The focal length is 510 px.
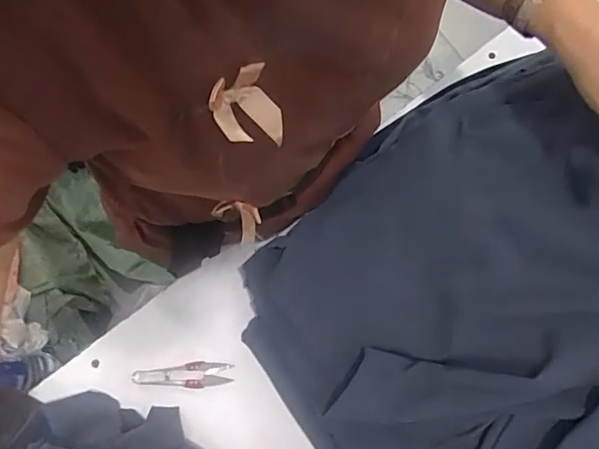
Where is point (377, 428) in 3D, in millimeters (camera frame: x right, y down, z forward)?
(73, 190, 476)

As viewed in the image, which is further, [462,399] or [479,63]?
[479,63]

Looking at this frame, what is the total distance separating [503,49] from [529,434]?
42.2 centimetres

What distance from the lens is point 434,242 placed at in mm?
475

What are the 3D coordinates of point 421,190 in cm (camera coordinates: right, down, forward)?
(11.6, -3.2, 48.4)

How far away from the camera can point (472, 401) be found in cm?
45.4

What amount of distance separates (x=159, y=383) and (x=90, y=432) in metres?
0.080

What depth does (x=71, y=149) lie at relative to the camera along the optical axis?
216mm

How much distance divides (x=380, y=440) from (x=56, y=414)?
309mm

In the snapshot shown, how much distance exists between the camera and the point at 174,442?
488 mm

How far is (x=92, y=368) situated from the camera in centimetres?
54.1

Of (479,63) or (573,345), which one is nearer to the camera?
(573,345)

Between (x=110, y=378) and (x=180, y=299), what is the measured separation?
10.7cm

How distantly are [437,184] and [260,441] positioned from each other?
0.319 m

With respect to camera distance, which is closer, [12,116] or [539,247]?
[12,116]

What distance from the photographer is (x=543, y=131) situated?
1.526ft

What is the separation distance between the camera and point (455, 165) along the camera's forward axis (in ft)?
1.575

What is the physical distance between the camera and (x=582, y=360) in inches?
16.58

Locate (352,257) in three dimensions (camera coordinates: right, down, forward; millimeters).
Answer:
(51, 32, 491)

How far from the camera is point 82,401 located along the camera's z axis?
505 mm

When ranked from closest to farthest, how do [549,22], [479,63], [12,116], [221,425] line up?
[12,116] → [549,22] → [221,425] → [479,63]

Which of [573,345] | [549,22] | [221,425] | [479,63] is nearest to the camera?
[549,22]

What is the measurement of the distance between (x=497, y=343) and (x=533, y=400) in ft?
0.177
